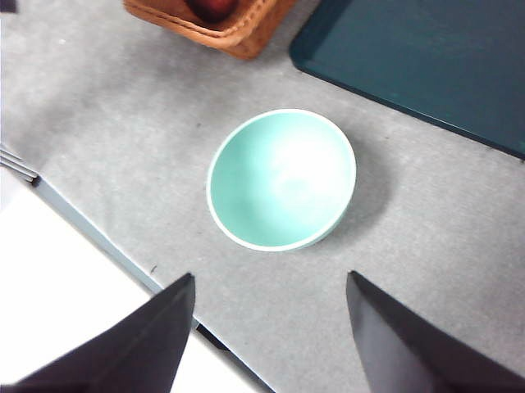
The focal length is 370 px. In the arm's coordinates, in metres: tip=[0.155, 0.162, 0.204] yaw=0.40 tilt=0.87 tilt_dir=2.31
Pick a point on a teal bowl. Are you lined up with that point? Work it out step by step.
Teal bowl: pixel (280, 187)
Going straight down, the gripper lands at: (356, 332)
Error right in the picture ≈ -0.058 m
Error up in the picture ≈ 0.128 m
Picture right, in the arm's axes = (cos(yaw), sin(yaw)) = (cos(0.40), sin(0.40)) = (0.921, 0.389)
Picture up, in the arm's axes = (-sin(yaw), cos(yaw)) = (-0.389, 0.921)
Move = error right × picture right + error up × picture up = -0.058 × (0.921, 0.389) + 0.128 × (-0.389, 0.921) = (-0.103, 0.095) m
Goal = tip + move = (0.155, 0.162) + (-0.103, 0.095) = (0.052, 0.257) m
Distance to move = √((-0.103)² + 0.095²) = 0.140 m
Lined up (within 0.02 m)? 0.140 ≥ 0.02, so no
